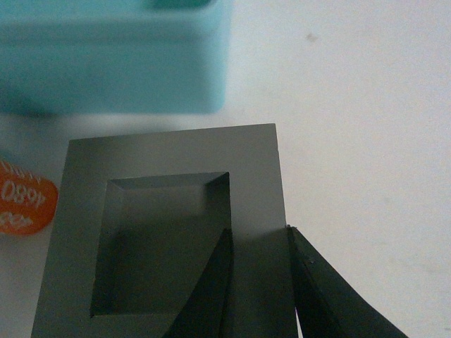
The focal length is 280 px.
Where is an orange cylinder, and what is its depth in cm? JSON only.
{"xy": [29, 196], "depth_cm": 18.7}
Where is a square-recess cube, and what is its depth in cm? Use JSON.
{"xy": [139, 260], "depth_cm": 10.8}
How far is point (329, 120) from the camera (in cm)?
22.7
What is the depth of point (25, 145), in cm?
24.3
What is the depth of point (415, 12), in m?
0.258
